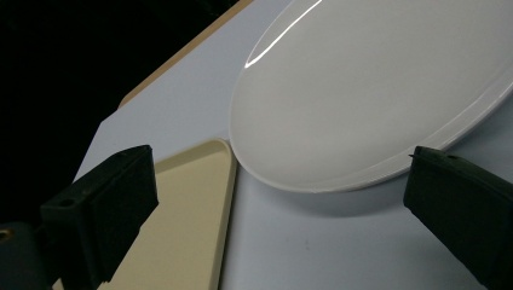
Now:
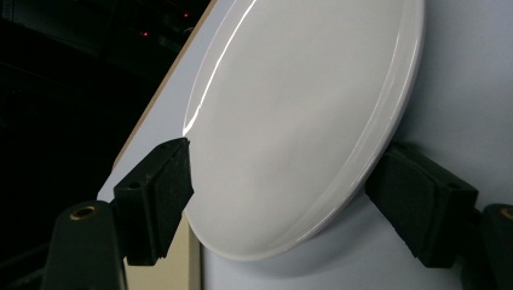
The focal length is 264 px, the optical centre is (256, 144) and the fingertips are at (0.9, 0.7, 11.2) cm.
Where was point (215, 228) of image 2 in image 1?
[254, 156]
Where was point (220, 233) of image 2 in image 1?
[257, 162]
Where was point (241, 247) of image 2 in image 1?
[274, 177]
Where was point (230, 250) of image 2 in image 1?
[264, 175]
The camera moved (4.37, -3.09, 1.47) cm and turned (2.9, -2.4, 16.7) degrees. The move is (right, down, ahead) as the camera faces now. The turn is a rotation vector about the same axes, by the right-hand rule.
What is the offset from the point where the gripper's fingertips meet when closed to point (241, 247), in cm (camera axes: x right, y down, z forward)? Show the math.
Same point in image 1: (274, 177)
Lens distortion: small
Without the rotation = (274, 177) rotated by (-2.9, 2.4, -16.7) degrees = (296, 182)
Shift in y = 182 − 247 = -65 px
Pixels from centre = 182 − 144 = 38 px
Depth = (focal length × move down − pixels from centre × move ahead) ÷ shift = (264 × (-3.09) − 38 × 1.47) ÷ (-65) = (-815.76 − 55.86) ÷ (-65) = -871.62 ÷ (-65) = 13.4 cm
Right of the camera = (x − centre x) × depth ÷ focal length = (241 − 256) × 13.4 ÷ 264 = -0.8 cm
Down from the camera = (y − centre y) × depth ÷ focal length = (247 − 144) × 13.4 ÷ 264 = 5.2 cm
From the fingertips = (right, down, depth) − fingertips = (-0.8, 5.2, 13.4) − (0.9, 0.7, 11.2) = (-1.7, 4.5, 2.2) cm
Between the fingers? no
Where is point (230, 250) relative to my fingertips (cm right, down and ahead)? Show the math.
Same point in image 1: (264, 175)
Lens distortion: small
Without the rotation = (264, 175) rotated by (-2.9, 2.4, -16.7) degrees = (286, 183)
Shift in y = 183 − 250 = -67 px
Pixels from centre = 183 − 144 = 39 px
Depth = (focal length × move down − pixels from centre × move ahead) ÷ shift = (264 × (-3.09) − 39 × 1.47) ÷ (-67) = (-815.76 − 57.33) ÷ (-67) = -873.09 ÷ (-67) = 13.0 cm
Right of the camera = (x − centre x) × depth ÷ focal length = (230 − 256) × 13.0 ÷ 264 = -1.3 cm
Down from the camera = (y − centre y) × depth ÷ focal length = (250 − 144) × 13.0 ÷ 264 = 5.2 cm
From the fingertips = (right, down, depth) − fingertips = (-1.3, 5.2, 13.0) − (0.9, 0.7, 11.2) = (-2.2, 4.5, 1.8) cm
Between the fingers? no
